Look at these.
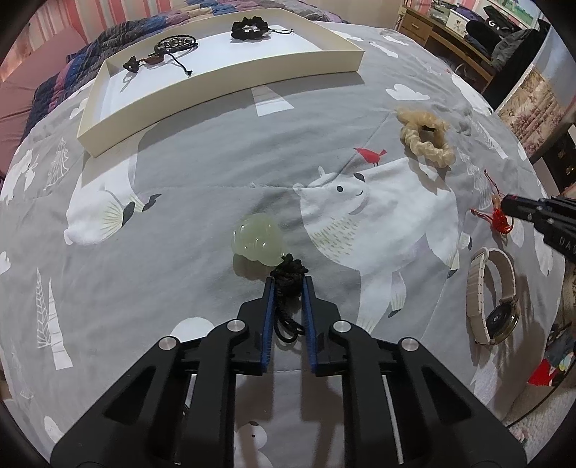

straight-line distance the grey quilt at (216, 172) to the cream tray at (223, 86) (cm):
9.9
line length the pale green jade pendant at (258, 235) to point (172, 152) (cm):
10.7
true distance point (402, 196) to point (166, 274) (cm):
18.0
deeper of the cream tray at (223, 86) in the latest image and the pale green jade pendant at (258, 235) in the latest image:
cream tray
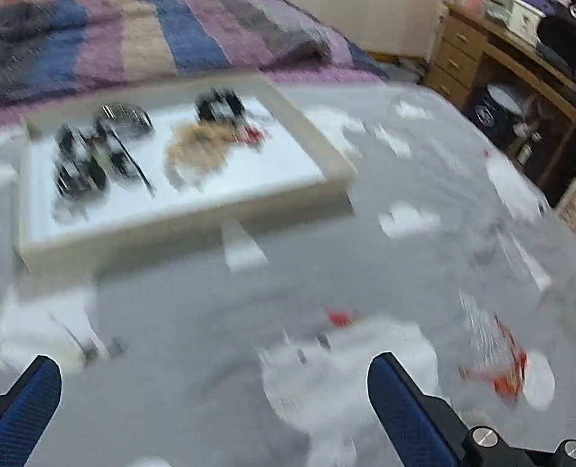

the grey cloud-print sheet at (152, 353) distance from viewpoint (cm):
25.1
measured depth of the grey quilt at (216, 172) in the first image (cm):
15.4
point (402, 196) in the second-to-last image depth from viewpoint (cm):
16.0
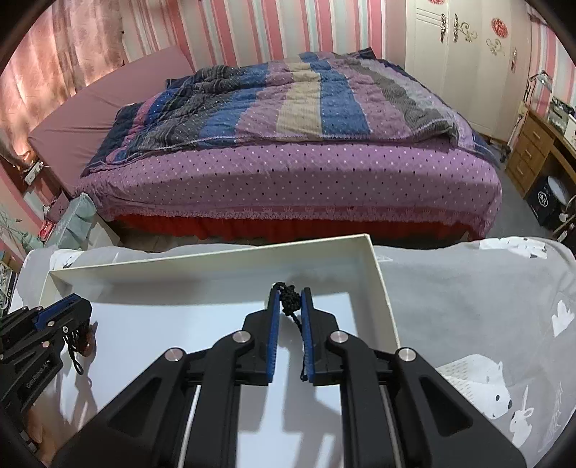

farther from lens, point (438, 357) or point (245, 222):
point (245, 222)
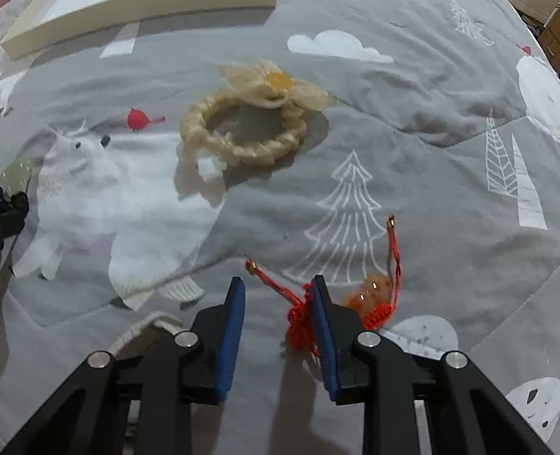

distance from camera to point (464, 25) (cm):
21.0
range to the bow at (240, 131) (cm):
17.1
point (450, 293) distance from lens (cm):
14.7
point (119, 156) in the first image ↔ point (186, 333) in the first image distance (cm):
16.8
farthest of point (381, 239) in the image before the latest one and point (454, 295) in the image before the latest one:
point (381, 239) in the image before the latest one
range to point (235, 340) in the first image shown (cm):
6.9
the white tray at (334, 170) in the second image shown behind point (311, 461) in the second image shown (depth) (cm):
18.8
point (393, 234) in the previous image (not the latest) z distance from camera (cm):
85.7
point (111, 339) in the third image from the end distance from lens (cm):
25.1
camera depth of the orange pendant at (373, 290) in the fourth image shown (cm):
14.6
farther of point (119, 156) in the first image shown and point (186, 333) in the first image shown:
point (119, 156) in the first image shown
